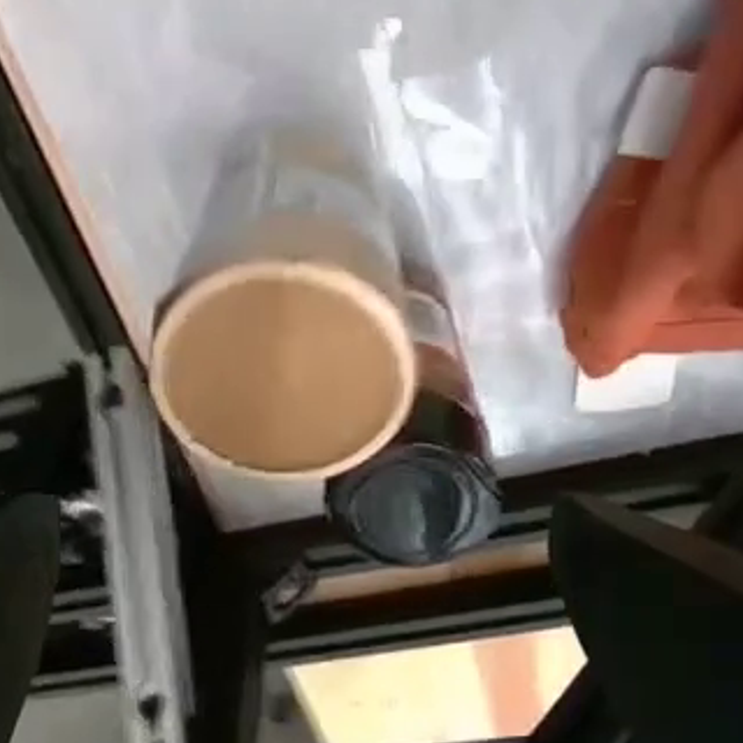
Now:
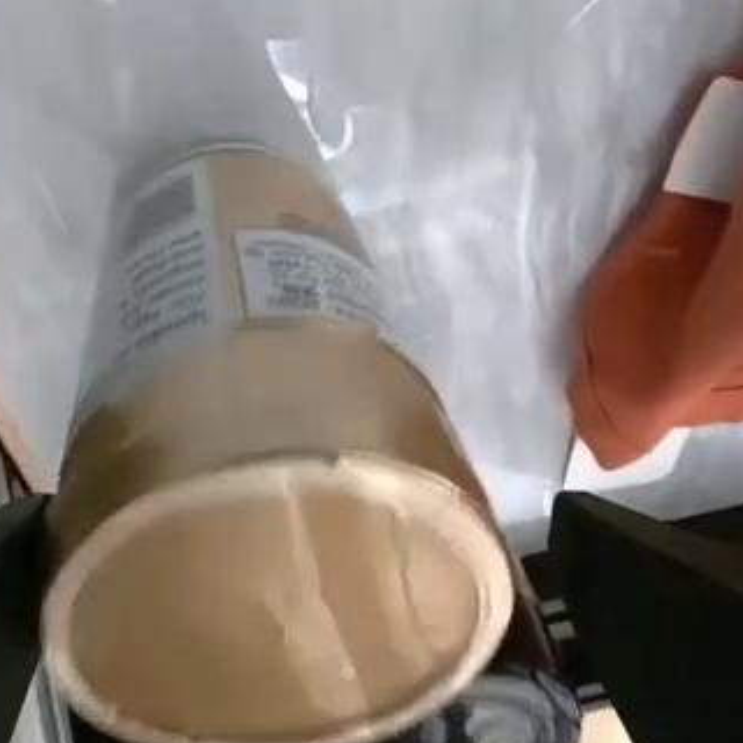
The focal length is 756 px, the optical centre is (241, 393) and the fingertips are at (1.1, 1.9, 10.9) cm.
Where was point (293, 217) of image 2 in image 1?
[328, 167]
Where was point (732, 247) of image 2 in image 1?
[661, 189]
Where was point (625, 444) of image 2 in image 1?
[604, 357]
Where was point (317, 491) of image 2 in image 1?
[287, 278]
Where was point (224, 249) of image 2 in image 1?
[267, 175]
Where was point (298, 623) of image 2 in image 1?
[290, 372]
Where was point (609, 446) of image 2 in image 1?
[590, 358]
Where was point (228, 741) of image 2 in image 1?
[256, 468]
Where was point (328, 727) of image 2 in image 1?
[315, 461]
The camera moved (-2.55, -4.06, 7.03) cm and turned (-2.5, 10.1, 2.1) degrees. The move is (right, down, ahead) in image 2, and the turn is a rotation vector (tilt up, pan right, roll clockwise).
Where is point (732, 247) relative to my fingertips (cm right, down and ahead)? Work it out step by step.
In image 1: (661, 189)
Lens distortion: small
Corrected for the turn = (661, 189) rotated by (2.5, -10.1, -2.1) degrees = (497, 158)
Disparity in x = 497 - 732 = -235 px
Pixels from centre = 497 - 241 = 256 px
Depth = (focal length × move right - pixels from centre × move ahead) / disparity = (756 × (-2.55) - 256 × 7.03) / (-235) = (-1927.8 - 1799.68) / (-235) = -3727.48 / (-235) = 15.9 cm
Right of the camera = (x - centre x) × depth / focal length = (732 - 241) × 15.9 / 756 = 10.3 cm
Down from the camera = (y - centre y) × depth / focal length = (247 - 393) × 15.9 / 756 = -3.1 cm
Offset = (right, down, depth) - fingertips = (10.3, -3.1, 15.9) - (1.1, 1.9, 10.9) = (9.2, -5.0, 5.0) cm
Between the fingers? no
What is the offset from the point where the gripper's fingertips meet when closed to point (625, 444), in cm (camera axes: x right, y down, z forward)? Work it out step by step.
In image 1: (604, 357)
Lens distortion: small
Corrected for the turn = (604, 357) rotated by (2.5, -10.1, -2.1) degrees = (450, 317)
Disparity in x = 450 - 625 = -175 px
Pixels from centre = 450 - 241 = 209 px
Depth = (focal length × move right - pixels from centre × move ahead) / disparity = (756 × (-2.55) - 209 × 7.03) / (-175) = (-1927.8 - 1469.27) / (-175) = -3397.07 / (-175) = 19.4 cm
Right of the camera = (x - centre x) × depth / focal length = (625 - 241) × 19.4 / 756 = 9.9 cm
Down from the camera = (y - centre y) × depth / focal length = (444 - 393) × 19.4 / 756 = 1.3 cm
Offset = (right, down, depth) - fingertips = (9.9, 1.3, 19.4) - (1.1, 1.9, 10.9) = (8.8, -0.6, 8.5) cm
Between the fingers? no
